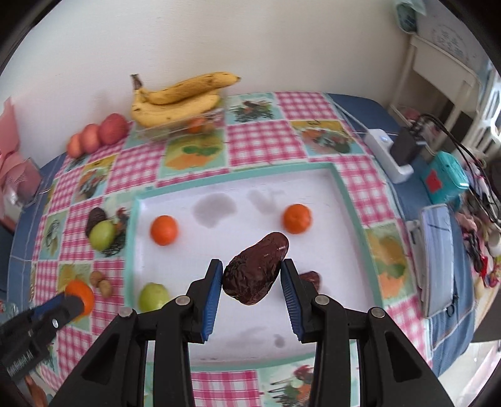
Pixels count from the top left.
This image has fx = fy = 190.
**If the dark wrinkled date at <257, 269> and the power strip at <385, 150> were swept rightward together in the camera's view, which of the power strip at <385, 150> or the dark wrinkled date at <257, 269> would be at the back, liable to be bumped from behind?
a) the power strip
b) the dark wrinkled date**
b) the dark wrinkled date

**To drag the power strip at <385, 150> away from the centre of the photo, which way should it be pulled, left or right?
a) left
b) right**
b) right

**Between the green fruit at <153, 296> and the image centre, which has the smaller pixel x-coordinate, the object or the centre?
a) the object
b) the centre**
a) the object

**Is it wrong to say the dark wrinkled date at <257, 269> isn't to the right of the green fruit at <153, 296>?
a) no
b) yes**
b) yes

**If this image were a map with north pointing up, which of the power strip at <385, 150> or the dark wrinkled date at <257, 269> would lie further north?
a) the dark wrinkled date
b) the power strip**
b) the power strip

